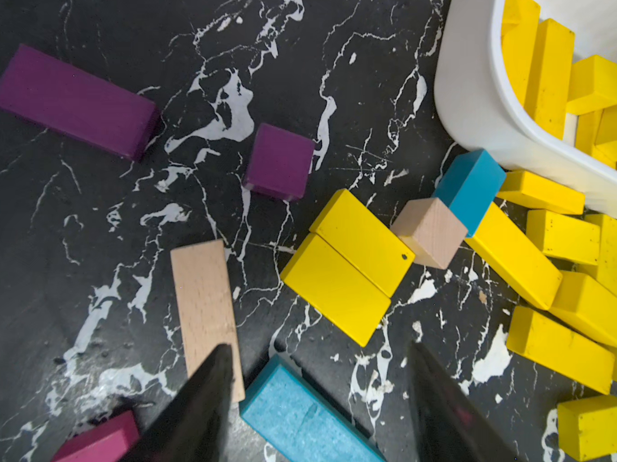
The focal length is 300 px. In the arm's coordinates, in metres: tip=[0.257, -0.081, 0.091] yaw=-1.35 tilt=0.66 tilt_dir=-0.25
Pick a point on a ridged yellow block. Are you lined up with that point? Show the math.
Ridged yellow block: at (320, 275)
Going straight down, the gripper lands at: (273, 300)
Offset right in the picture ≈ 0.023 m
Offset up in the picture ≈ 0.014 m
Picture right, in the arm's axes = (cos(yaw), sin(yaw)) = (cos(-1.35), sin(-1.35)) = (0.219, -0.976)
Picture up, in the arm's axes = (-sin(yaw), cos(yaw)) = (0.976, 0.219)
Move = offset right × picture right + offset up × picture up = 0.023 × (0.219, -0.976) + 0.014 × (0.976, 0.219) = (0.019, -0.019) m
New position = tip + move = (0.257, -0.081) + (0.019, -0.019) = (0.276, -0.100) m
Distance to move = √(0.019² + (-0.019)²) = 0.027 m
Lined up (within 0.02 m)? 0.027 ≥ 0.02, so no
